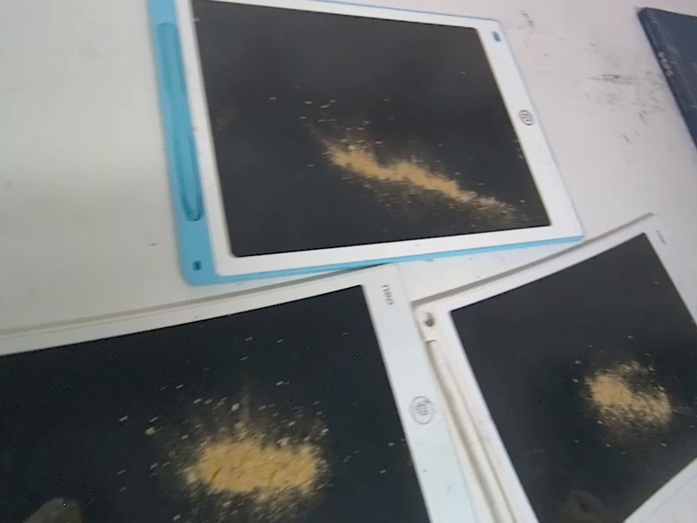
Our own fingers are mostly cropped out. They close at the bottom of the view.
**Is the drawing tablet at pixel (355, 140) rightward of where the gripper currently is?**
yes

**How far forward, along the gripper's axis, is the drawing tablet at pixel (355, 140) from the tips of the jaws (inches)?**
9.7

